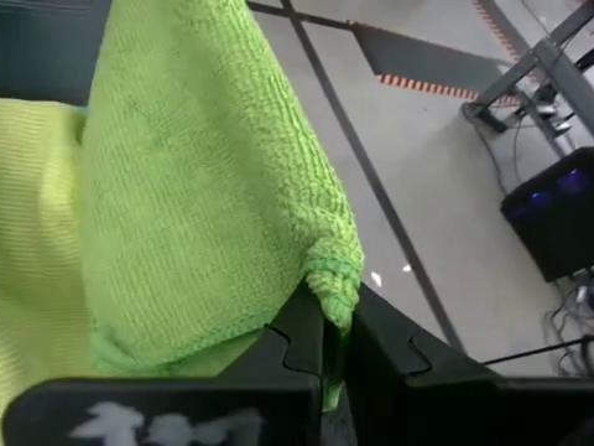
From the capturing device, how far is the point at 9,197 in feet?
0.569

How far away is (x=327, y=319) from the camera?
3.37 inches

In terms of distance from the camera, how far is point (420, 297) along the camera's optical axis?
4.370 feet

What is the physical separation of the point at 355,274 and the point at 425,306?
4.338 feet

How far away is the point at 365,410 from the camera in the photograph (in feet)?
0.251

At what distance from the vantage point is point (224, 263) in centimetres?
13.2

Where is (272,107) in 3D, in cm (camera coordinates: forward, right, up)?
(12.1, -0.7, 3.5)

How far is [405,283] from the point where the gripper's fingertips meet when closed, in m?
1.271

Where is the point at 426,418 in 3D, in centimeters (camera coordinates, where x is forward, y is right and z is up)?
(5.0, 1.6, -2.4)

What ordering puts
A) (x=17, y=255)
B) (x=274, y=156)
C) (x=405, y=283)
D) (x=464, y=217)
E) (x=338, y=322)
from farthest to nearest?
(x=464, y=217), (x=405, y=283), (x=17, y=255), (x=274, y=156), (x=338, y=322)

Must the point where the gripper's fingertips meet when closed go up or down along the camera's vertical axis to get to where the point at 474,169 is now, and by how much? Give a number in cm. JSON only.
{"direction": "up", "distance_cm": 25.6}

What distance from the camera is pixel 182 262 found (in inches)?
5.46

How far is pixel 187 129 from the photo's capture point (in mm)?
141

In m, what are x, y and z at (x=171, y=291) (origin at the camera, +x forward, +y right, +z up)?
(0.139, -0.043, -0.024)

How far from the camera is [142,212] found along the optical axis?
14.7 cm

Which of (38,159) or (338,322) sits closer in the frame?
(338,322)

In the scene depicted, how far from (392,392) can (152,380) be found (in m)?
0.040

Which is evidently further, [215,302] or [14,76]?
[14,76]

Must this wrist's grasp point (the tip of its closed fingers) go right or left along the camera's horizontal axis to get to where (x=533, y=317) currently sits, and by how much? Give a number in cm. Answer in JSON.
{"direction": "right", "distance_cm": 94.0}

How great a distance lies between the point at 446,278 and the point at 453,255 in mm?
113

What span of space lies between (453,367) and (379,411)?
0.016 m

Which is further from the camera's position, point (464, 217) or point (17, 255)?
point (464, 217)

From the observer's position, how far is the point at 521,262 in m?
1.715

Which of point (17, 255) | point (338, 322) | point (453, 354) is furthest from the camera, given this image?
point (17, 255)

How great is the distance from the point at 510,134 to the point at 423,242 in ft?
3.382

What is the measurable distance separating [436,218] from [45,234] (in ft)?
4.923

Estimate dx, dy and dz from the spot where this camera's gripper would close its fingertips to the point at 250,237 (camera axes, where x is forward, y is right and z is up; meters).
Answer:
(0.018, -0.023, 0.014)
